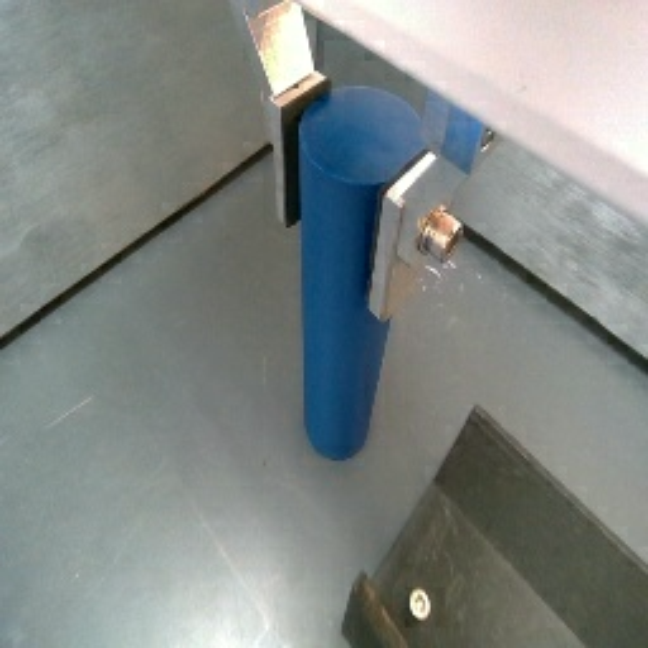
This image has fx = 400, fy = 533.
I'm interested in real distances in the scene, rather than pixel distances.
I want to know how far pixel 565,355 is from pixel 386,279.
204 millimetres
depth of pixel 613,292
265 millimetres
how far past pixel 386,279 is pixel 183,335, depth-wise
146 millimetres
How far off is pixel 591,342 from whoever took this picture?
273 millimetres
